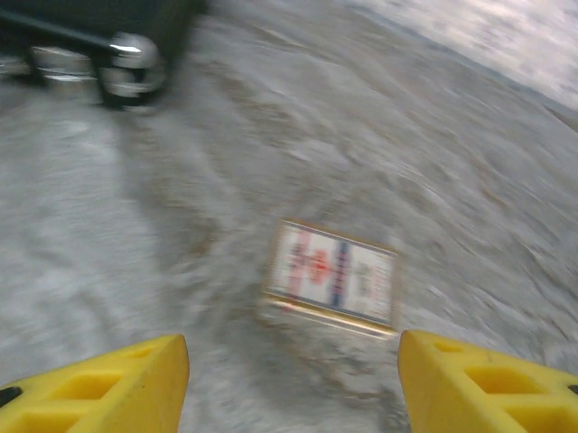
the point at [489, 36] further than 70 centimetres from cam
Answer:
No
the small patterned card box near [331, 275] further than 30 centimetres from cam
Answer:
No
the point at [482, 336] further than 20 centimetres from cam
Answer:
Yes
